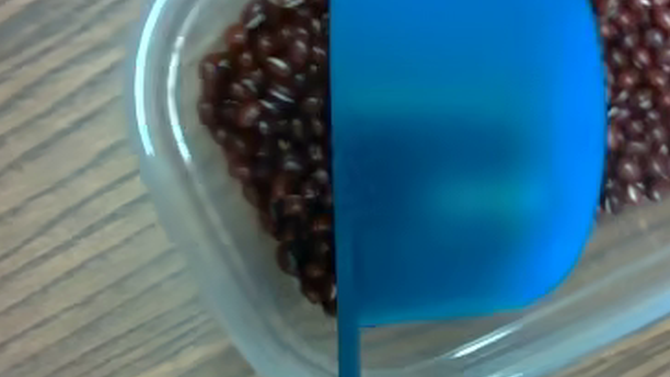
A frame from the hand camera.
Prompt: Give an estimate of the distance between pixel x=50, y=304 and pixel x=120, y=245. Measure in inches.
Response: 1.2 inches

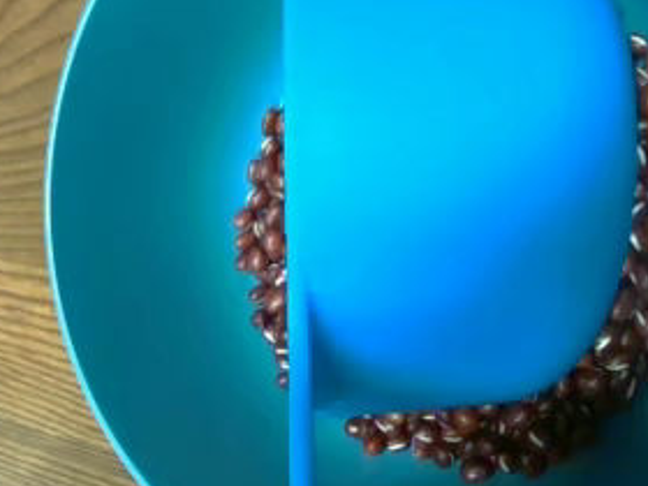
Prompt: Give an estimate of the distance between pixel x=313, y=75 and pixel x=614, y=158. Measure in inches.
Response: 1.6 inches

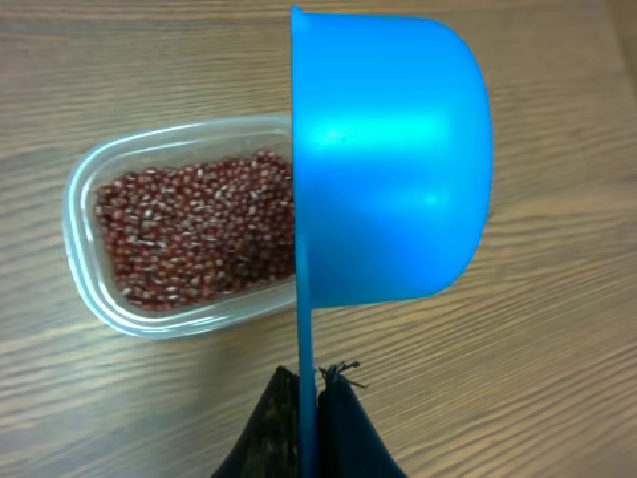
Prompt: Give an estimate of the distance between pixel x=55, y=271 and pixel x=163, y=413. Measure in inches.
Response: 4.6 inches

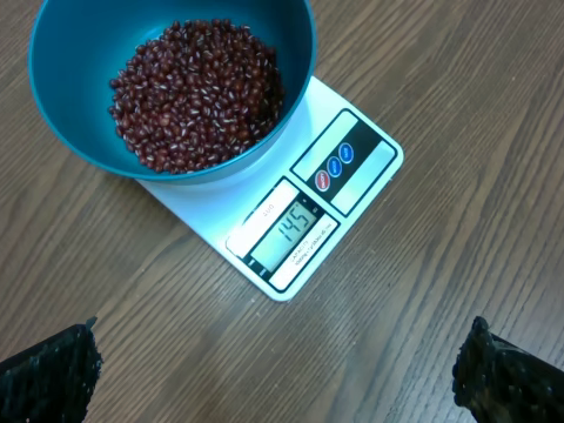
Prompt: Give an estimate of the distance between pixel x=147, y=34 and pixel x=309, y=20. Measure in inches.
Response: 5.4 inches

